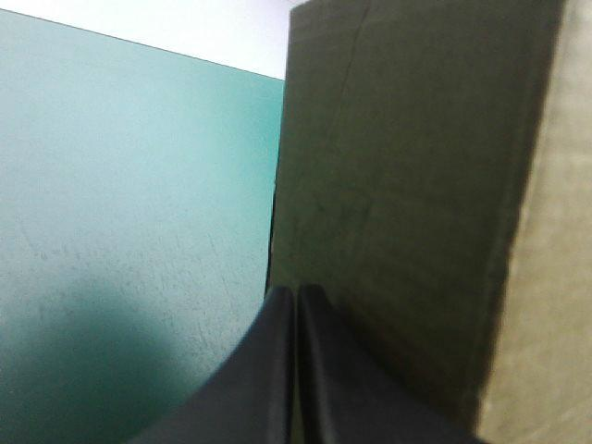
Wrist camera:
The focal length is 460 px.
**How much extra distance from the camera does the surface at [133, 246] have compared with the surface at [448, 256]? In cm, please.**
38.3

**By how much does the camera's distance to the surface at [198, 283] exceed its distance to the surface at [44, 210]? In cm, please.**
8.4

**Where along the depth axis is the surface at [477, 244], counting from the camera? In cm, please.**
7.5

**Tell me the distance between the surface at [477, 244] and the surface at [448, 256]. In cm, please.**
0.7

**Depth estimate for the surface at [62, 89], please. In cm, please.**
49.8

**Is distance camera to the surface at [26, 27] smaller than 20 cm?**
no

